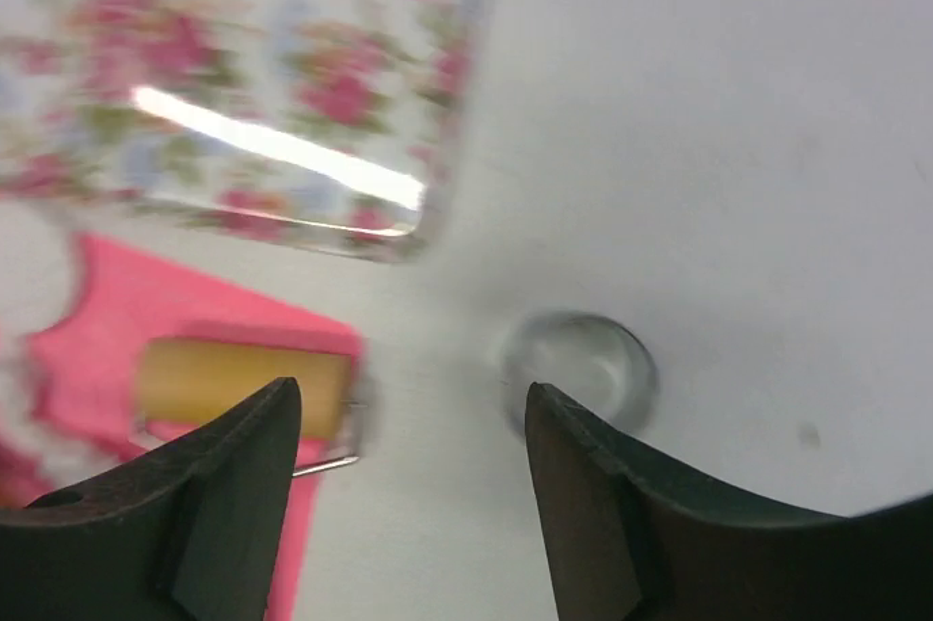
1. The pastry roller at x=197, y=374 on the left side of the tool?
Yes.
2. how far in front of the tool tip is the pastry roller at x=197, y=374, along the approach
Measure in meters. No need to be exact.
0.07 meters.
